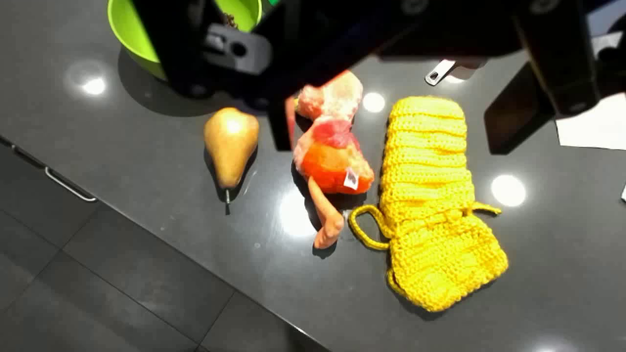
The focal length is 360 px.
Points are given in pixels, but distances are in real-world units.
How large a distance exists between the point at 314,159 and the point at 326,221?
0.067 m

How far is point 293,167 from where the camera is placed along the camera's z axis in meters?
0.449

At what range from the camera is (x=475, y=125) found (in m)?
0.483

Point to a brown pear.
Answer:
(231, 142)

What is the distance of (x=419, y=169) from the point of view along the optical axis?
0.420m

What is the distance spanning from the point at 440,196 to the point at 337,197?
120 millimetres

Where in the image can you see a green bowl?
[142,49]

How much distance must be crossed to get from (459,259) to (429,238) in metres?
0.039

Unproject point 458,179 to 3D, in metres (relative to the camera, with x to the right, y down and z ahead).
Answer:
(0.168, 0.002, 0.422)

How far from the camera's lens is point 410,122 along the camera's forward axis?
1.425 ft

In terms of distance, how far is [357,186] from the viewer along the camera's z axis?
0.394m

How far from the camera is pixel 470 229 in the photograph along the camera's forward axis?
405mm

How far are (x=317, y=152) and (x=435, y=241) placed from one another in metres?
0.167

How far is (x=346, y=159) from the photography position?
0.386 metres

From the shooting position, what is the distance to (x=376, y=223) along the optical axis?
1.436ft

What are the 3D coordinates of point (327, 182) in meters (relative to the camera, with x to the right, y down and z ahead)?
(0.013, 0.005, 0.393)
